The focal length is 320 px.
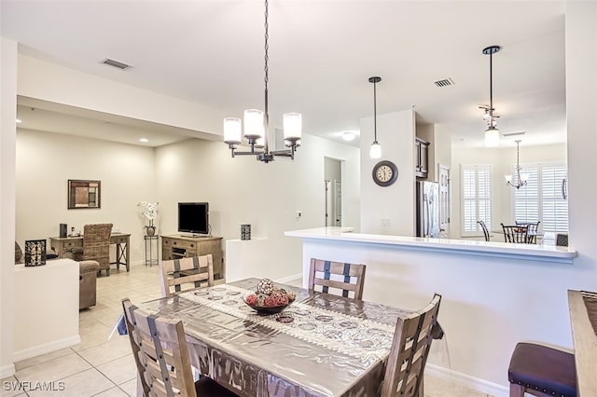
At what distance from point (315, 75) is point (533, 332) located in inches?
113

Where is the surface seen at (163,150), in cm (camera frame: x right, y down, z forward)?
(-320, -114, 769)

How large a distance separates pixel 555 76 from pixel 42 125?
762cm

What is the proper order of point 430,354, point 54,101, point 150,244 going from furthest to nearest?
1. point 150,244
2. point 54,101
3. point 430,354

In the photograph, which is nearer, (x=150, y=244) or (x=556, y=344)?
(x=556, y=344)

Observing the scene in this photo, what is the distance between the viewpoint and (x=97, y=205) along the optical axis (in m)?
6.92

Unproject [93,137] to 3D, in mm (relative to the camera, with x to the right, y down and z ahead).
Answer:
(-4286, -1279, 6789)

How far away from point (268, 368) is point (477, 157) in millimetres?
8723

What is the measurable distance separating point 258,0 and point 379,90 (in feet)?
6.89

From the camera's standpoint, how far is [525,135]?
6.54 metres

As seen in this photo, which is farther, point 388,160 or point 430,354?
point 388,160

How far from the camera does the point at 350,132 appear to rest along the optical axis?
19.7 feet

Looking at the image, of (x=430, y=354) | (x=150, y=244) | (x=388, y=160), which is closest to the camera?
(x=430, y=354)

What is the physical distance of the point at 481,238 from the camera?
8102 mm

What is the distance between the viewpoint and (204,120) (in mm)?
4465

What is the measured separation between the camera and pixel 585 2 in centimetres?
210

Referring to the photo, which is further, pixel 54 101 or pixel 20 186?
pixel 20 186

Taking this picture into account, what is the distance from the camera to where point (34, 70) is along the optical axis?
9.83ft

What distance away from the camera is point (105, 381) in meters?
2.58

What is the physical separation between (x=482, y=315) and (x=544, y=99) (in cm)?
335

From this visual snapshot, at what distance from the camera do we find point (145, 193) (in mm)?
7758

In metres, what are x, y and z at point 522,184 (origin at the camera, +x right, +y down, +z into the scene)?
(5.29, -0.34, 7.65)

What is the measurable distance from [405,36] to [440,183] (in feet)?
11.7
